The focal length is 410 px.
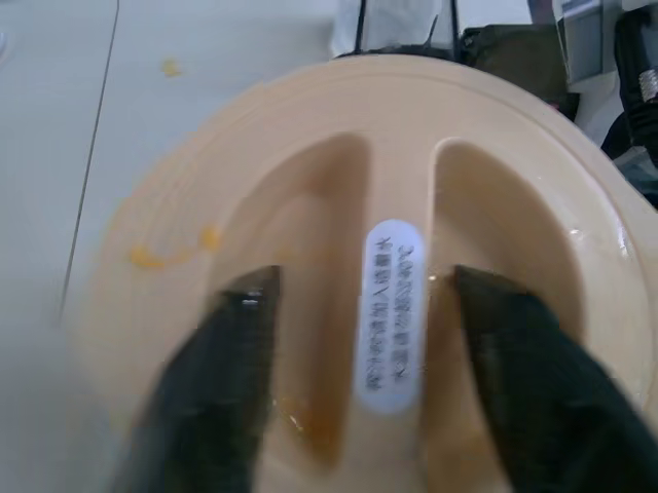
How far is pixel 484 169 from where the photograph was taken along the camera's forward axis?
0.367 ft

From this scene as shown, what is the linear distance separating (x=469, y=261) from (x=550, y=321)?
0.040 m

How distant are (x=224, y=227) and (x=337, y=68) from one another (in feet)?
0.184

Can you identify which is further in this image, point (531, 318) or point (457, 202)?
point (457, 202)

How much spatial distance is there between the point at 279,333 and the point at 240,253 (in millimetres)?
24

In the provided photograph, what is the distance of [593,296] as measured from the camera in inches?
3.96

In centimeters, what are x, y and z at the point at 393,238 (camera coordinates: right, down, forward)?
(1.5, -0.2, 9.5)

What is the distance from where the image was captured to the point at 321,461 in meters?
0.091

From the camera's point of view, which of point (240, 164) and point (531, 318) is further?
point (240, 164)

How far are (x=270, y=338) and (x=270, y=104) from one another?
65 millimetres

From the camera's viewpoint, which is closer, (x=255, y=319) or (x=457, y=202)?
(x=255, y=319)

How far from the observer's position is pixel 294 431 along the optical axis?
0.100m

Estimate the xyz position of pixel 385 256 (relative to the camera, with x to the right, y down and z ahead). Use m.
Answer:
(0.013, 0.002, 0.093)

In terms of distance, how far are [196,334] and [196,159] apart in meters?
0.051

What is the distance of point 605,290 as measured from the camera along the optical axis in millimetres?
101

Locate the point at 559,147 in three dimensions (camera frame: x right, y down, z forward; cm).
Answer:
(6.5, -2.8, 11.1)

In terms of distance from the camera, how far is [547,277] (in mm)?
108

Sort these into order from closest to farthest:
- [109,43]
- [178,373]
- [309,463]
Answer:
[178,373] → [309,463] → [109,43]

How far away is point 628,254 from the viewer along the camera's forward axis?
0.103 meters

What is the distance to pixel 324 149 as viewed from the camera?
109 millimetres

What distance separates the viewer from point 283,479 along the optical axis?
3.45 inches

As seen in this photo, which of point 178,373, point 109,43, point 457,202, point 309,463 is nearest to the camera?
point 178,373

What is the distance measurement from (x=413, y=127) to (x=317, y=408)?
0.078 m
